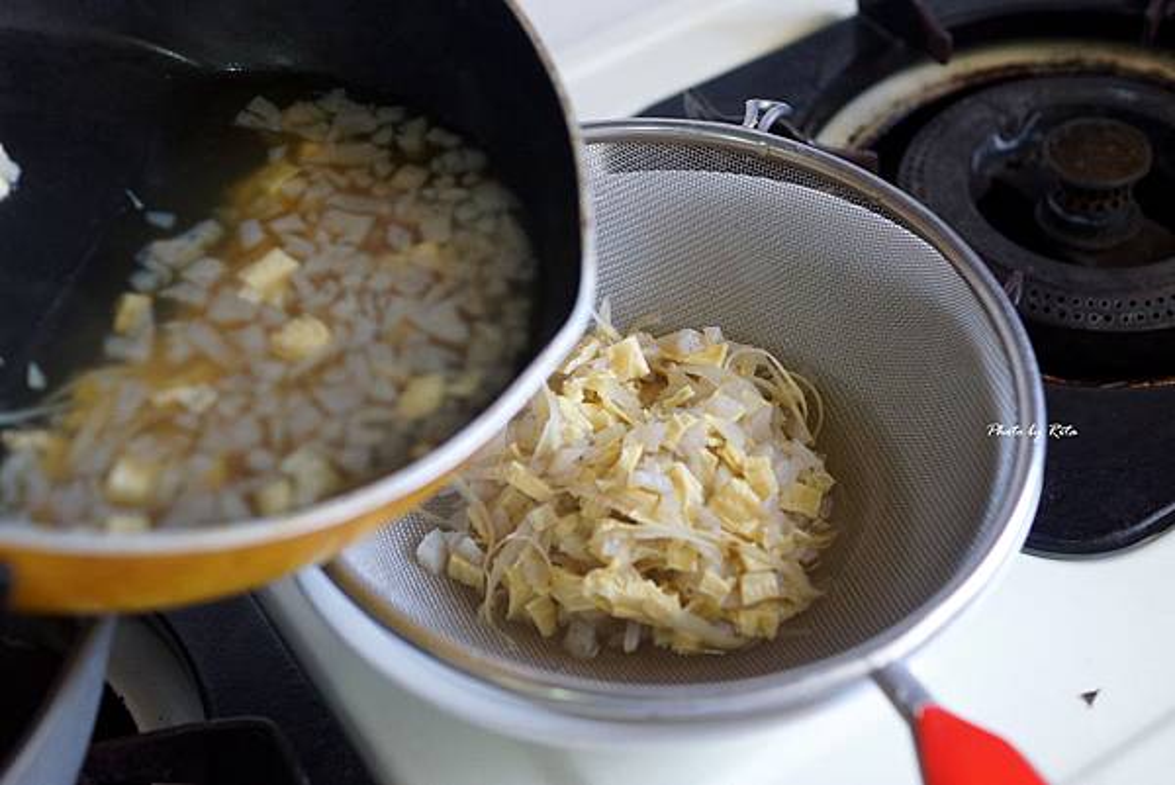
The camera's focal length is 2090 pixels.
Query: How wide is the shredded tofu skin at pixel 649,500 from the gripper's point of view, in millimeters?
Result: 125
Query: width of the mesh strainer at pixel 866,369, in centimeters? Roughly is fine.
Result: 19
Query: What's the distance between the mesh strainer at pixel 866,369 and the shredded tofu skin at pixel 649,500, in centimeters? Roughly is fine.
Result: 11
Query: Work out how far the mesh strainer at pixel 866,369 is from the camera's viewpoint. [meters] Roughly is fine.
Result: 0.69
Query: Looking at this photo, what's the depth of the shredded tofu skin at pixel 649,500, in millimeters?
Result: 626
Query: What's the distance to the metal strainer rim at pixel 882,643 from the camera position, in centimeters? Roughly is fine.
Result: 57
